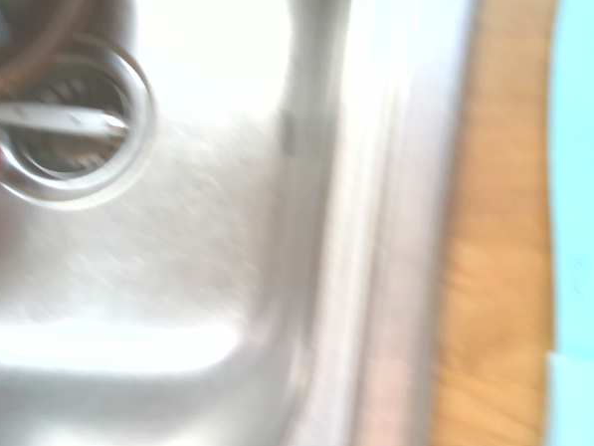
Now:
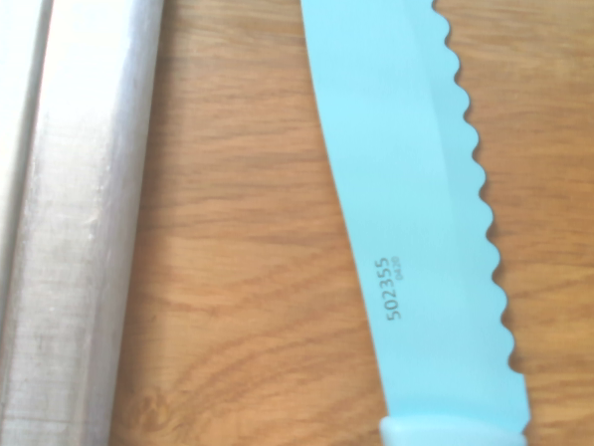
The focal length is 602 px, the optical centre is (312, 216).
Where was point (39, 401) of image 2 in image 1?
[391, 346]
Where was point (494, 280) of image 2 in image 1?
out of view
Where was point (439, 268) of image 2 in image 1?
out of view
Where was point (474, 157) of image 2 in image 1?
out of view
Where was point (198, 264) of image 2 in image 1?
[475, 254]
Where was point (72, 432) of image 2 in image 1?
[413, 365]
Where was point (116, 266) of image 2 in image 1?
[433, 258]
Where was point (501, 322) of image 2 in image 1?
out of view
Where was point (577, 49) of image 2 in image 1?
out of view
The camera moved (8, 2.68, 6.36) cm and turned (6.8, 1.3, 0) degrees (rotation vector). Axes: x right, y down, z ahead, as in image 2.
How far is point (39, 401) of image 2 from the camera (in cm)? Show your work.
In image 1: (391, 346)
Lens distortion: small
With the camera's turn undone = (391, 346) rotated by (-6.8, -1.3, 0) degrees = (380, 423)
Shift in x = 380 - 39 = 341 px
Pixels from centre = 380 - 312 = 68 px
Depth = (focal length · move right - pixels from centre · move ahead) / shift = (602 · 8 - 68 · 6.36) / 341 = (4816 - 432.48) / 341 = 4383.52 / 341 = 12.9 cm
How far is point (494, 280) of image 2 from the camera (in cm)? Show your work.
In image 1: out of view, so can't triangulate
Estimated depth ≈ 14.7 cm
